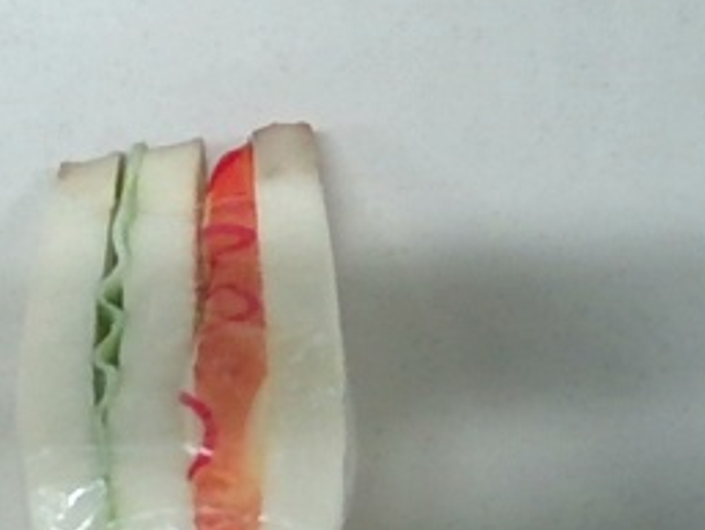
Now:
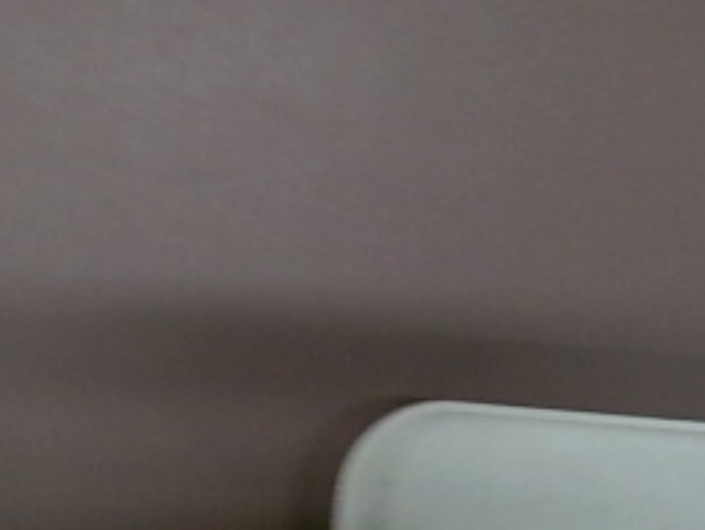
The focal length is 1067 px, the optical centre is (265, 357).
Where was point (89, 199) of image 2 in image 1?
out of view
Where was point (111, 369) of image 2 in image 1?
out of view
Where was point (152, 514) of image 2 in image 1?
out of view
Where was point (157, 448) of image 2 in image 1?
out of view
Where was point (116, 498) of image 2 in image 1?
out of view
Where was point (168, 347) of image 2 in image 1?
out of view
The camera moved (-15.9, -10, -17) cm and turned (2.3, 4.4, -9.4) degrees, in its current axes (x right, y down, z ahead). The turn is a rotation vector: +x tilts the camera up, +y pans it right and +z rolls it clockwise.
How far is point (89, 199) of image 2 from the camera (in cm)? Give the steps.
Same point in image 1: out of view, so can't triangulate
Depth ~ 34.3 cm
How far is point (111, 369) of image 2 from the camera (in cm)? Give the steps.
Same point in image 1: out of view, so can't triangulate
Depth ~ 35.2 cm
